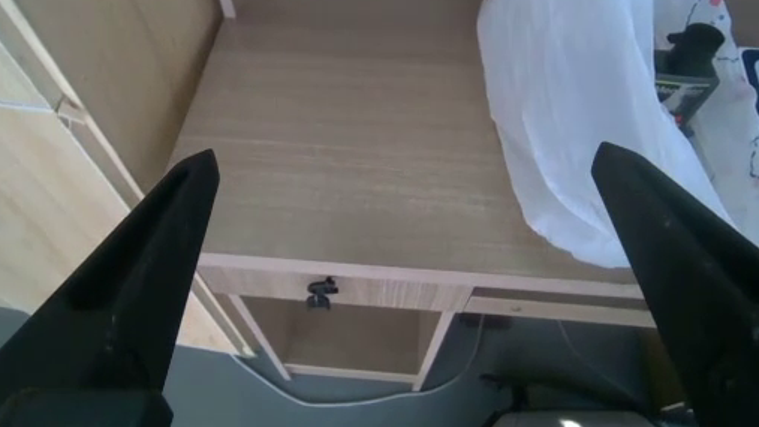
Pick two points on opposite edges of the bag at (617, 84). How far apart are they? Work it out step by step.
Physical size ≈ 23.5 cm
Edge pixels: (491, 111), (738, 59)
Apparent size = sqrt((738 - 491)^2 + (111 - 59)^2) = 252 px
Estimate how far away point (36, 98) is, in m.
0.391
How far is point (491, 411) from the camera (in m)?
1.030
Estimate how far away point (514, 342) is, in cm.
110.7
